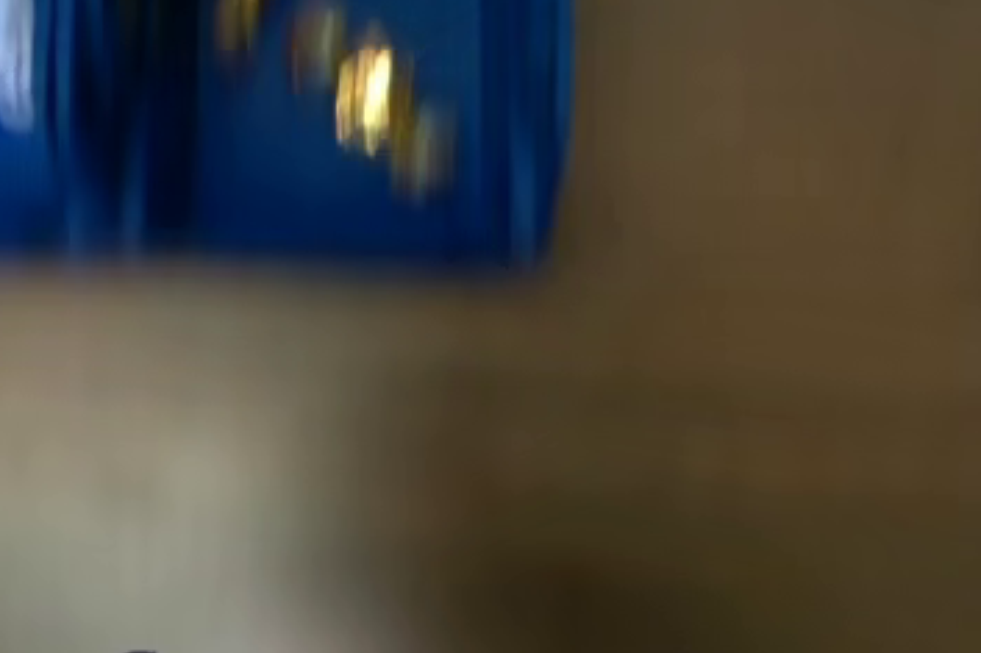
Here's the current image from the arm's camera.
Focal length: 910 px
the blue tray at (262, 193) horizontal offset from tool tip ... 2.3 inches to the left
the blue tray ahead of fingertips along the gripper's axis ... 6.8 inches
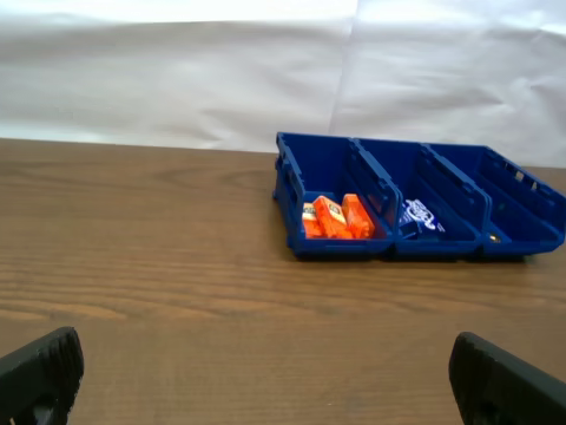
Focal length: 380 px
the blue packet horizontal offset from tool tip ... 6.6 inches to the right
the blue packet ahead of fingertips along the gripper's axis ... 12.0 inches
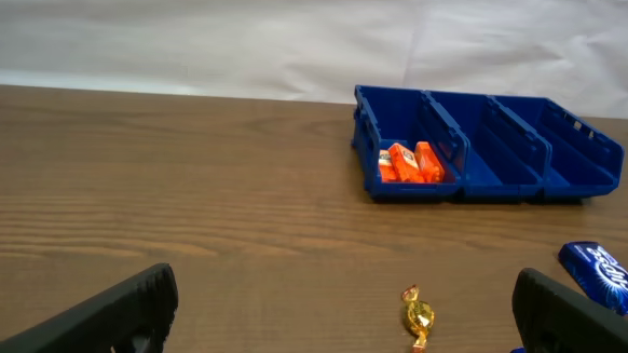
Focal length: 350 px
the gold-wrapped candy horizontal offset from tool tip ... 2.2 inches to the right
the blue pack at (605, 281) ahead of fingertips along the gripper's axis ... 6.0 inches
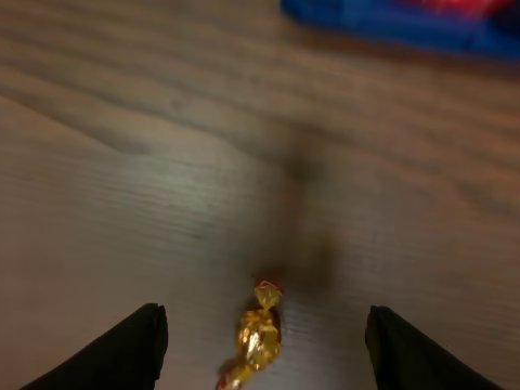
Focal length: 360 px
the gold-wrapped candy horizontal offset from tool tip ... 0.4 inches to the left
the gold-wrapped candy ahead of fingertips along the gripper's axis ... 1.9 inches
